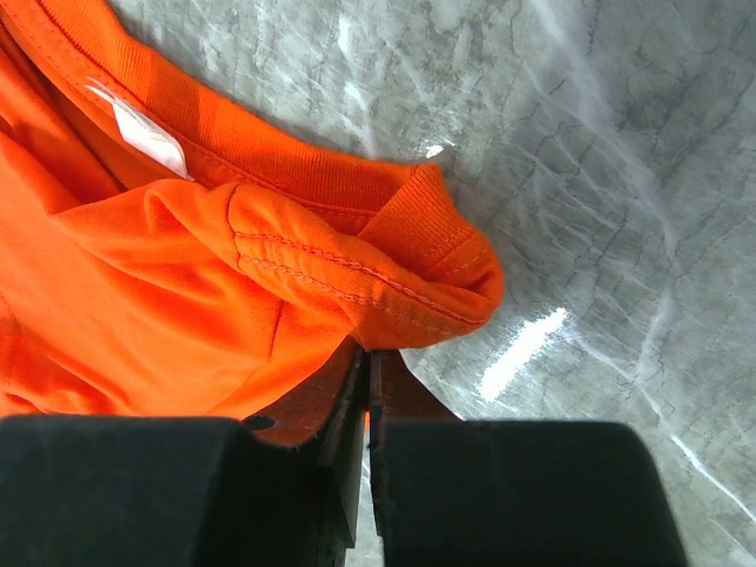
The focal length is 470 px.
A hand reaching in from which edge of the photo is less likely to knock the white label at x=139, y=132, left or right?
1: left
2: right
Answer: 2
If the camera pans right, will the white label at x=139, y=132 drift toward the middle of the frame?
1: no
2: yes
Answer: 1
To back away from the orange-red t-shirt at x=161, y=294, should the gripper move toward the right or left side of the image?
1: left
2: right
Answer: 2
